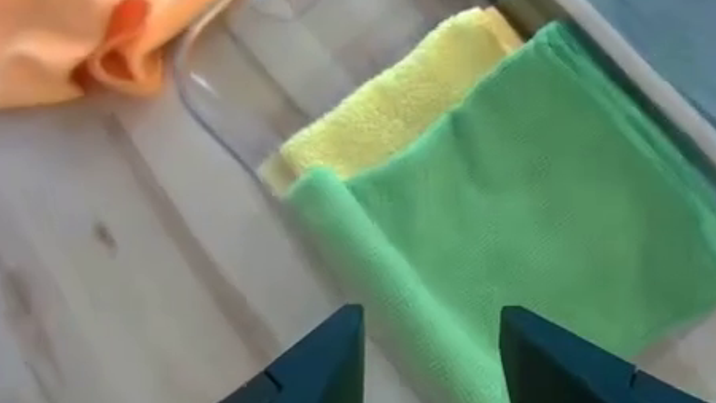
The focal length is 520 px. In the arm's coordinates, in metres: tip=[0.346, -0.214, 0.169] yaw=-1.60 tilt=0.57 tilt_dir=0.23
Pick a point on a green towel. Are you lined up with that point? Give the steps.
Green towel: at (543, 209)
Where the gripper would land: (463, 331)
Error right in the picture ≈ 0.038 m
Error up in the picture ≈ 0.059 m
Picture right, in the arm's axes = (cos(yaw), sin(yaw)) = (cos(-1.60), sin(-1.60)) = (-0.029, -1.000)
Picture up, in the arm's axes = (-sin(yaw), cos(yaw)) = (1.000, -0.029)
Move = error right × picture right + error up × picture up = 0.038 × (-0.029, -1.000) + 0.059 × (1.000, -0.029) = (0.058, -0.040) m
Target = tip + move = (0.346, -0.214) + (0.058, -0.040) = (0.404, -0.254) m
Distance to move = √(0.058² + (-0.040)²) = 0.070 m
Lined up (within 0.02 m)? 0.070 ≥ 0.02, so no
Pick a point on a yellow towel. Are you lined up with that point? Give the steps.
Yellow towel: at (396, 104)
Where the gripper would land: (463, 331)
Error right in the picture ≈ -0.036 m
Error up in the picture ≈ 0.122 m
Picture right, in the arm's axes = (cos(yaw), sin(yaw)) = (cos(-1.60), sin(-1.60)) = (-0.029, -1.000)
Picture up, in the arm's axes = (-sin(yaw), cos(yaw)) = (1.000, -0.029)
Move = error right × picture right + error up × picture up = -0.036 × (-0.029, -1.000) + 0.122 × (1.000, -0.029) = (0.123, 0.032) m
Target = tip + move = (0.346, -0.214) + (0.123, 0.032) = (0.469, -0.182) m
Distance to move = √(0.123² + 0.032²) = 0.127 m
Lined up (within 0.02 m)? 0.127 ≥ 0.02, so no
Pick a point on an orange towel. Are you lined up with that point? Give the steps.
Orange towel: at (23, 27)
Where the gripper would land: (463, 331)
Error right in the picture ≈ -0.285 m
Error up in the picture ≈ 0.195 m
Picture right, in the arm's axes = (cos(yaw), sin(yaw)) = (cos(-1.60), sin(-1.60)) = (-0.029, -1.000)
Picture up, in the arm's axes = (-sin(yaw), cos(yaw)) = (1.000, -0.029)
Move = error right × picture right + error up × picture up = -0.285 × (-0.029, -1.000) + 0.195 × (1.000, -0.029) = (0.203, 0.279) m
Target = tip + move = (0.346, -0.214) + (0.203, 0.279) = (0.549, 0.065) m
Distance to move = √(0.203² + 0.279²) = 0.345 m
Lined up (within 0.02 m)? 0.345 ≥ 0.02, so no
